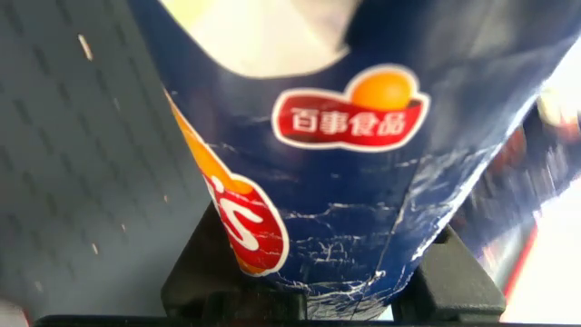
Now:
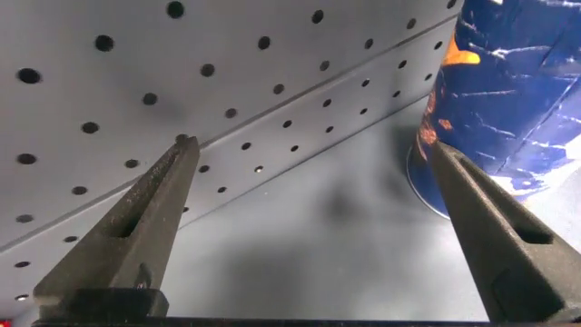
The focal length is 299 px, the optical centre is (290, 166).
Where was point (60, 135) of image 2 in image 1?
[105, 174]
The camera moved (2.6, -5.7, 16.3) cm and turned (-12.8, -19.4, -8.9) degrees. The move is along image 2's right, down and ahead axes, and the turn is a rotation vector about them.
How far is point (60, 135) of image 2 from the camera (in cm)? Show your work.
In image 1: (105, 174)
Lens distortion: small
With the camera's turn undone = (105, 174) rotated by (12.8, 19.4, 8.9) degrees = (227, 91)
Disparity in x = 227 - 60 = 167 px
Pixels from centre = 227 - 290 = -63 px
Depth = (focal length * move right - pixels from centre * move ahead) / disparity = (299 * 2.6 - (-63) * 16.3) / 167 = (777.4 - (-1026.9)) / 167 = 1804.3 / 167 = 10.8 cm
